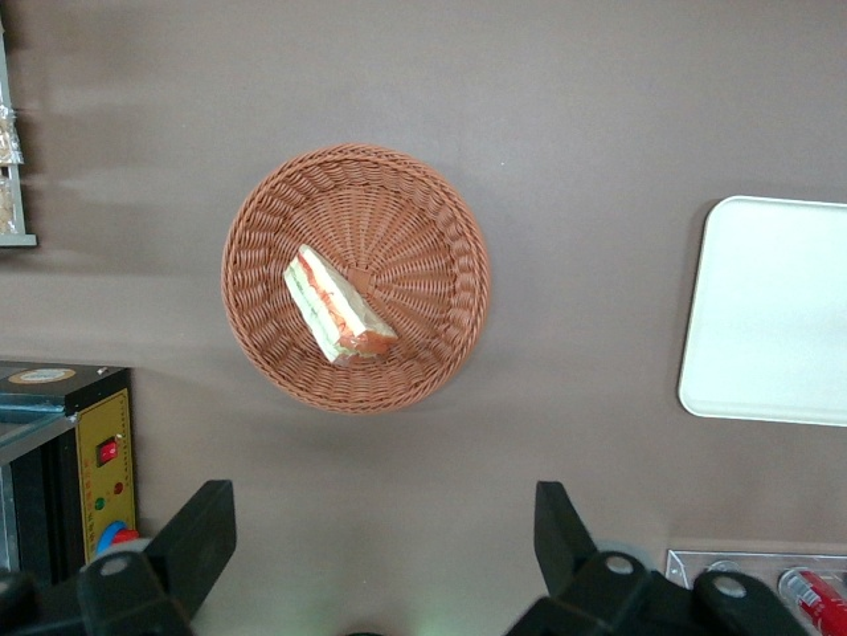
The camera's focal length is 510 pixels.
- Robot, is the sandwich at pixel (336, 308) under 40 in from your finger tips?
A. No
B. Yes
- B
